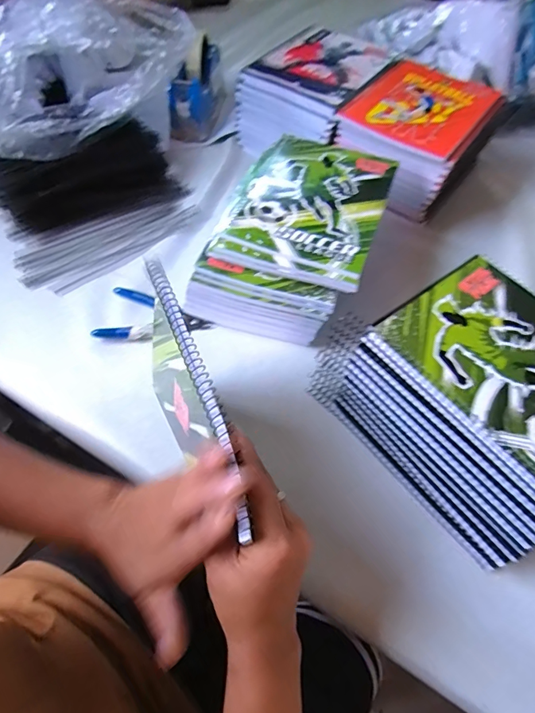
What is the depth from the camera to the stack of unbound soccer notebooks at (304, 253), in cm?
50.0
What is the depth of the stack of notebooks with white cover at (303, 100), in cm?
64.9
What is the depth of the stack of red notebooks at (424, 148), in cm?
60.2
